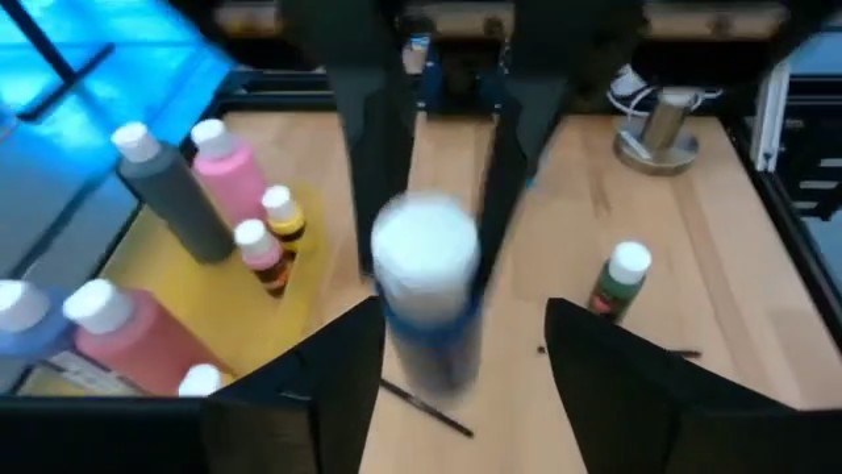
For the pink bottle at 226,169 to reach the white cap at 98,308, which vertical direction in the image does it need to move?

down

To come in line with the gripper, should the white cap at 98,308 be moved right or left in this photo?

right

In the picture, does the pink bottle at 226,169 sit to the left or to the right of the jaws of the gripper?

left

